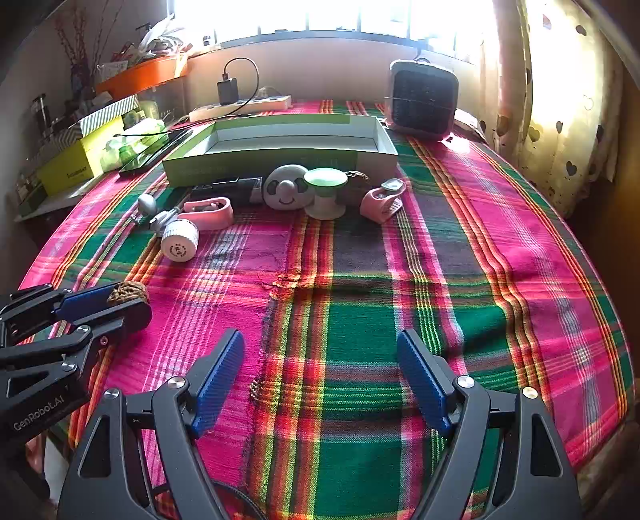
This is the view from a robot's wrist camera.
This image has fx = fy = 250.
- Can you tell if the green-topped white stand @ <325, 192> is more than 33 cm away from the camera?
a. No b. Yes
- a
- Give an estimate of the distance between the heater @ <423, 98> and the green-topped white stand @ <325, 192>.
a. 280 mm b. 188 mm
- a
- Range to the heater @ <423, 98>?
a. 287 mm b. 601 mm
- a
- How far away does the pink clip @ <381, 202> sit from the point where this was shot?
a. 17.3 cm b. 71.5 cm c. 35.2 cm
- a
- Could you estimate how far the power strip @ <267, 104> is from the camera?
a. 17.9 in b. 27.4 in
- a
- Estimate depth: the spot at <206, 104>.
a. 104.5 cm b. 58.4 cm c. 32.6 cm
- b
